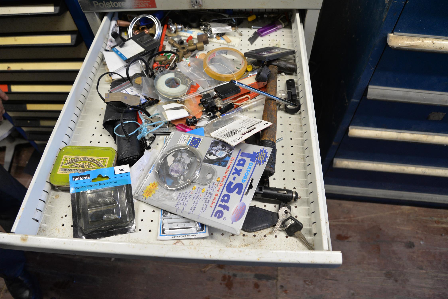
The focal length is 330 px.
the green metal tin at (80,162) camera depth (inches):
23.0
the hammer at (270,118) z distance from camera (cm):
62.1
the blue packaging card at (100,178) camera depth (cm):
56.6
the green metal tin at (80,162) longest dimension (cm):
12.2
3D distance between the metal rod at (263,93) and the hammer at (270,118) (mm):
54
